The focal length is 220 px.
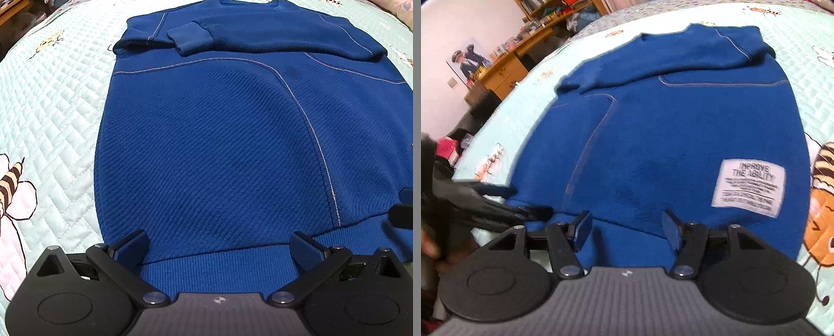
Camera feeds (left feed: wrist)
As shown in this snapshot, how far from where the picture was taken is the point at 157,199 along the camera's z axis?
0.151m

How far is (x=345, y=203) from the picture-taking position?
0.137 m

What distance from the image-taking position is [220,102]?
0.639 feet

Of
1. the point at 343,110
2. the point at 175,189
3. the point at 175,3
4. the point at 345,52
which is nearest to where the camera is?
the point at 175,189

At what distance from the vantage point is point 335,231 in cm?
13.1

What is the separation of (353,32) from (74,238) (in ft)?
1.644

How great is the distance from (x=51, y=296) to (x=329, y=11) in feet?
2.277

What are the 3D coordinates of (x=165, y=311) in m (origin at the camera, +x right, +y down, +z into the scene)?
(-0.012, 0.040, 0.052)

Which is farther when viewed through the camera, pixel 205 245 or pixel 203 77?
pixel 203 77

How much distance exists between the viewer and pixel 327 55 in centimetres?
24.7

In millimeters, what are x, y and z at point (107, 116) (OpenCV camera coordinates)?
(-98, -52, 197)

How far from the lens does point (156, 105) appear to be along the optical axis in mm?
200

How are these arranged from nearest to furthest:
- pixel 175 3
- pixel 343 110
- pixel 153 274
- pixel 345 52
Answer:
1. pixel 153 274
2. pixel 343 110
3. pixel 345 52
4. pixel 175 3

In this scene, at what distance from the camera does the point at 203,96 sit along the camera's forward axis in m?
0.201

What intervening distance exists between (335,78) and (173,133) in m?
0.203

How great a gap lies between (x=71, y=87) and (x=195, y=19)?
0.205m

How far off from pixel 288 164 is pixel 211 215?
70mm

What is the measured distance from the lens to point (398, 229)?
12.4 centimetres

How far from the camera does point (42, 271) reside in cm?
6.6

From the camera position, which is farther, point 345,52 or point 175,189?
point 345,52

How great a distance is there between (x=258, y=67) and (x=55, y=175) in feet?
0.785

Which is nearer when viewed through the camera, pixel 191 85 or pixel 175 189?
pixel 175 189

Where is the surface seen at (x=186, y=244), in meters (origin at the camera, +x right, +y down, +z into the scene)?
(-0.013, 0.049, 0.134)
